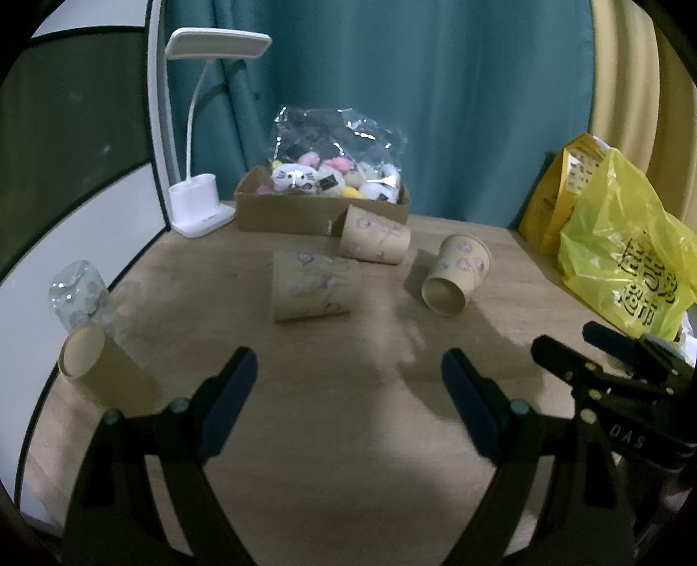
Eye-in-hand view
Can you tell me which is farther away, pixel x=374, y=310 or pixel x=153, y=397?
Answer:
pixel x=374, y=310
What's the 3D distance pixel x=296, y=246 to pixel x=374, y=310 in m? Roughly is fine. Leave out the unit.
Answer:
0.15
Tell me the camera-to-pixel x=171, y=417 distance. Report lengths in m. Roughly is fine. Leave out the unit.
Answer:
0.06
